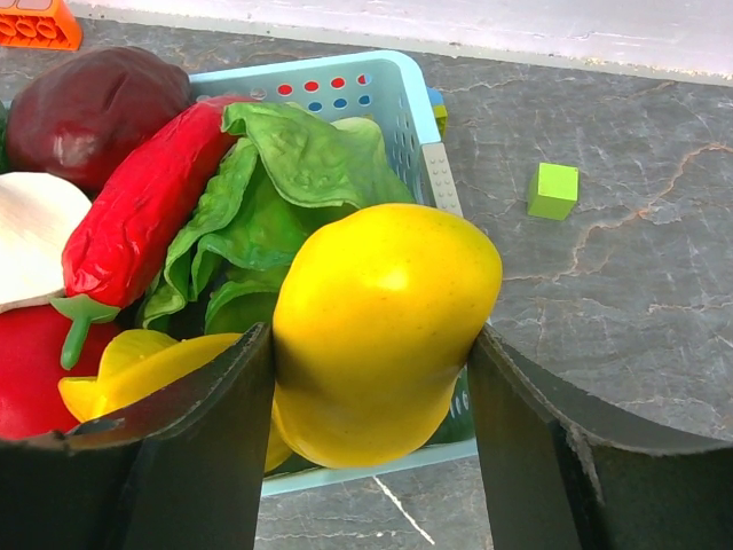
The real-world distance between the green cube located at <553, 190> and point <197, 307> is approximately 22.1 centimetres.
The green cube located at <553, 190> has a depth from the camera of 30.0 centimetres.
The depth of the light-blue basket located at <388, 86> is 27.9 centimetres.
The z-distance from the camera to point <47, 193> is 19.0 centimetres.
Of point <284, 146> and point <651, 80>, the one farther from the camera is point <651, 80>.
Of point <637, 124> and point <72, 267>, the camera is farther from point <637, 124>.
